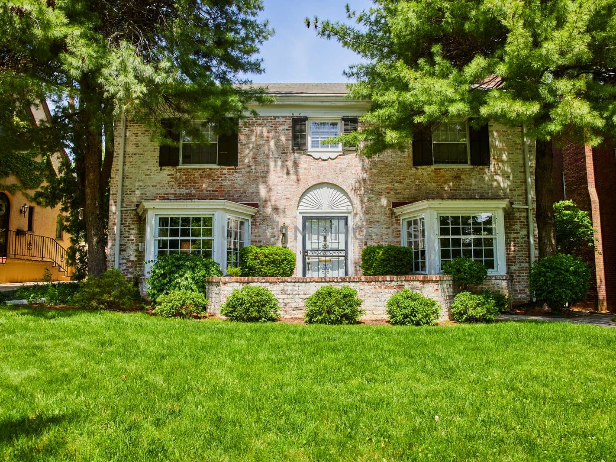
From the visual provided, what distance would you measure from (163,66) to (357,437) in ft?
27.7

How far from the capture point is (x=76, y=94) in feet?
29.4

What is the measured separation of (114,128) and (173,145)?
8.51 feet

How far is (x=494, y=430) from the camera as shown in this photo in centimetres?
344

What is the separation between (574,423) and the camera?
11.6 ft

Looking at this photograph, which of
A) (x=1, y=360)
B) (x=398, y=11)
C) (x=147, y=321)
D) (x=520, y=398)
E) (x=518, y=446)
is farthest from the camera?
(x=398, y=11)

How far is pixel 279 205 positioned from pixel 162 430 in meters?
9.41

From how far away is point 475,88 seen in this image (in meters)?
10.1

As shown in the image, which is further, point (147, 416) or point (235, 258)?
point (235, 258)

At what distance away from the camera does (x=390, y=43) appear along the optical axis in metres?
10.8

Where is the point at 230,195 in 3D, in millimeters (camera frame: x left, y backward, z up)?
(2194, -12657, 1015)

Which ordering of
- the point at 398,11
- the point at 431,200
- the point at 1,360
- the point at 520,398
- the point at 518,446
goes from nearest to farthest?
the point at 518,446, the point at 520,398, the point at 1,360, the point at 398,11, the point at 431,200

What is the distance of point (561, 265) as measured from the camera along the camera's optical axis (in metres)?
10.1

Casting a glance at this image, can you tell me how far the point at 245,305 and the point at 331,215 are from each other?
4555mm

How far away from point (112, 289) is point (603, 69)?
39.3ft

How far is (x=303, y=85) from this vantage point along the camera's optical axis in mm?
14884

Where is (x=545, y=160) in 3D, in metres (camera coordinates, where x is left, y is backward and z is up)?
(-6.14, -11.37, 1.82)

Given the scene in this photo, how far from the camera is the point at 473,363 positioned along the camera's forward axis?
5292mm

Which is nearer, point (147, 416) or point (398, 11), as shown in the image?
point (147, 416)

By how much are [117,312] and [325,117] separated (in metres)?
7.49

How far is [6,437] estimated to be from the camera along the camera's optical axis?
10.7 feet

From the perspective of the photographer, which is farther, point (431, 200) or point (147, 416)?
point (431, 200)

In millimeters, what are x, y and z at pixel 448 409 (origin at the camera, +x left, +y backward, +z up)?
(-1225, -3863, -1556)
